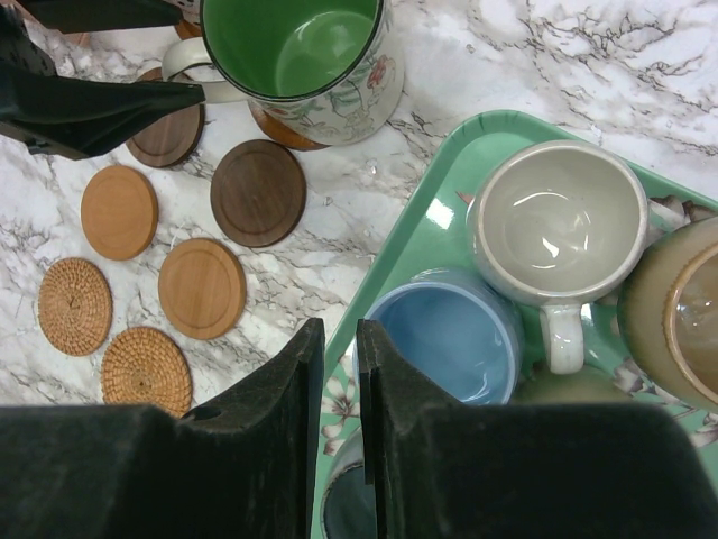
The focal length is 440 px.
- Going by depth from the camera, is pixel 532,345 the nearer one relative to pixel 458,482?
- no
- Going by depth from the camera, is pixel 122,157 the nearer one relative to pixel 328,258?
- no
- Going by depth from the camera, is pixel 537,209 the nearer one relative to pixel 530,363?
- yes
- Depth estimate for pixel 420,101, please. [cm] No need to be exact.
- 33 centimeters
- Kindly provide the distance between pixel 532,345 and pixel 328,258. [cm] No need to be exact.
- 17 centimeters
